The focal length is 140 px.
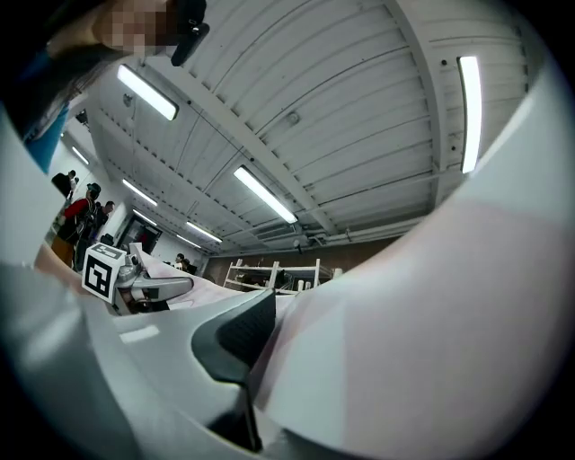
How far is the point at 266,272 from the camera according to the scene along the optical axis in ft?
10.103

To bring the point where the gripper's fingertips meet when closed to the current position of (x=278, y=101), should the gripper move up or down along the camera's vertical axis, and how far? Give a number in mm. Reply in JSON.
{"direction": "up", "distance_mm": 1329}

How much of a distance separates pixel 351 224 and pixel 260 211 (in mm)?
1896

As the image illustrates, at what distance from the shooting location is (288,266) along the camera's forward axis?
10.647ft

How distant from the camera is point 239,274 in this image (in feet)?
12.715

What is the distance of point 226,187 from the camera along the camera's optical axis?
236.7 cm

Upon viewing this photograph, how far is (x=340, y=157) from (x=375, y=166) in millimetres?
473

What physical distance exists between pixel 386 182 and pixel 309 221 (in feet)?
5.216

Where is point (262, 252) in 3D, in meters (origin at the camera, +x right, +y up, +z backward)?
(-0.816, -0.769, -4.058)

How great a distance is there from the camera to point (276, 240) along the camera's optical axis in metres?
3.242

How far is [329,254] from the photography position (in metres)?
2.763

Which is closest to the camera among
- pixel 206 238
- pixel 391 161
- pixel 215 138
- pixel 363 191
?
pixel 391 161

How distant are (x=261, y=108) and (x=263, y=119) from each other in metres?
0.122

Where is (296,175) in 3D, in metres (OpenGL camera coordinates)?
(0.094, 0.740, -1.884)

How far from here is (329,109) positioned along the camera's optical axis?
1.069 meters

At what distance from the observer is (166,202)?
3336 mm

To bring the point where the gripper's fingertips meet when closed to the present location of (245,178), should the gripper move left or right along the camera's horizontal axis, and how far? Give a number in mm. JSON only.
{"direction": "left", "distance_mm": 541}

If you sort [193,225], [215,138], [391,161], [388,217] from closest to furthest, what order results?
[391,161] → [215,138] → [388,217] → [193,225]

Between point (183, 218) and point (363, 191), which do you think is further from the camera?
point (183, 218)

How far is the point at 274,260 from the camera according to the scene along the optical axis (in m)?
3.667

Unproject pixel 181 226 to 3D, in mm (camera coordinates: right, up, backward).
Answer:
(-3921, 0, -4149)

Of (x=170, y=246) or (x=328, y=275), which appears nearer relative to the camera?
(x=328, y=275)

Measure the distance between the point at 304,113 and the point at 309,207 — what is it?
1.349 m

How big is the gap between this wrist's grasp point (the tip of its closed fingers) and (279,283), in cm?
263.5

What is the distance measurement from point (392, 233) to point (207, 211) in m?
4.111

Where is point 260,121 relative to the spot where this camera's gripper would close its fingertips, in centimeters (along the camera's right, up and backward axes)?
(-32.6, 124.6, -119.0)
